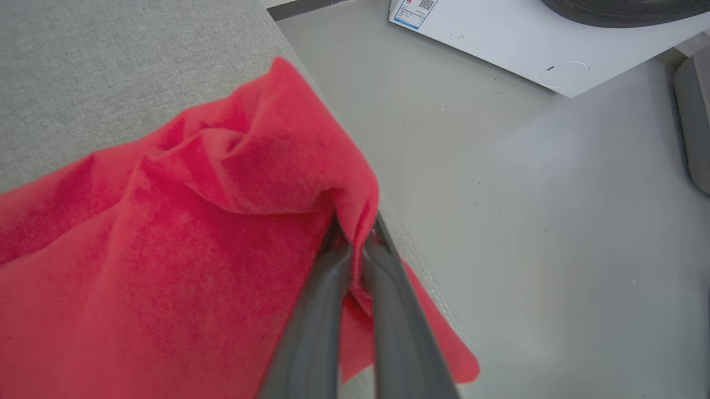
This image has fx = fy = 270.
(1) Does pixel (214,72) or pixel (102,123) sit farther from the camera?
Solution: pixel (214,72)
(2) Could you estimate how far pixel (56,67) is from the camera, in inches?
Solution: 5.6
(3) what is distance between pixel (69,88) and pixel (56,67)
(Unit: inches)
Solution: 0.6
(4) For this image, is pixel (92,27) less than 4 in away from the camera?
Solution: nope
(5) From pixel (92,27), how far is pixel (214,72), in inches?
Solution: 2.9
(6) How far away does pixel (62,72) sit from the point where this was shot, in inches?
Solution: 5.6
